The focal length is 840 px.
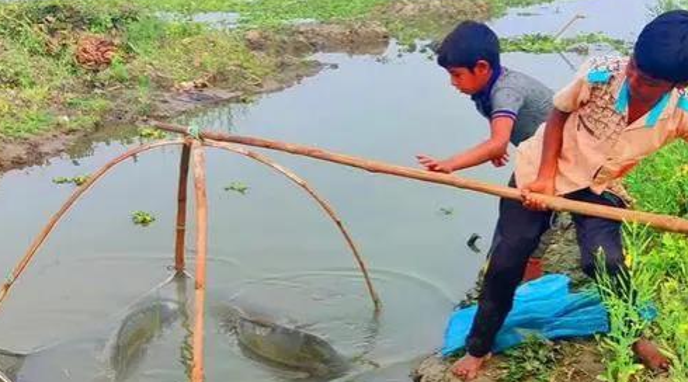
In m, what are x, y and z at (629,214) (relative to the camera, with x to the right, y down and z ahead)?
(0.96, 0.08, 2.80)

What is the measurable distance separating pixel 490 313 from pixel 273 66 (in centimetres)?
785

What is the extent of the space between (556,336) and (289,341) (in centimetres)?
126

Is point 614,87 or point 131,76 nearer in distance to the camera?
point 614,87

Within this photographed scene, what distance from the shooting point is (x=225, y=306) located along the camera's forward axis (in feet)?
15.1

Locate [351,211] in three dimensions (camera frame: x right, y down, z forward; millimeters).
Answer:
(54, 142, 5842)

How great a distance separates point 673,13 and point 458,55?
0.96m

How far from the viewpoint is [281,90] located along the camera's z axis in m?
9.82

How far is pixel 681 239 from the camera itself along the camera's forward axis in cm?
366

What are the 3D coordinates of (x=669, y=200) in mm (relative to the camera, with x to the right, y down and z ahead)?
(1587, 45, 4083)

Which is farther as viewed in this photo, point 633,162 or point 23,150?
point 23,150

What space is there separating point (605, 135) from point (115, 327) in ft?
8.93

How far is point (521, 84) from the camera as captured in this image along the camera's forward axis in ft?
11.6

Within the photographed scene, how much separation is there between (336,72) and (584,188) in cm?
797

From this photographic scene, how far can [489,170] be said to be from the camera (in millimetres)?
6402

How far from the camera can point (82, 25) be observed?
10350 millimetres

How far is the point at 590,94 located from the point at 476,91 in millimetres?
659

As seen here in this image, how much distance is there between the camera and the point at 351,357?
13.5 feet

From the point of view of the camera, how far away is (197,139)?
328 cm

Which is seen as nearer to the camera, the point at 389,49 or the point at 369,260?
the point at 369,260

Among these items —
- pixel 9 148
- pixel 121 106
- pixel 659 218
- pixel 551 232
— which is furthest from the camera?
pixel 121 106

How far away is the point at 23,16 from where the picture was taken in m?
10.1

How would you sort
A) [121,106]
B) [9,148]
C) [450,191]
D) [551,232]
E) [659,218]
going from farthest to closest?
[121,106] > [9,148] > [450,191] > [551,232] > [659,218]
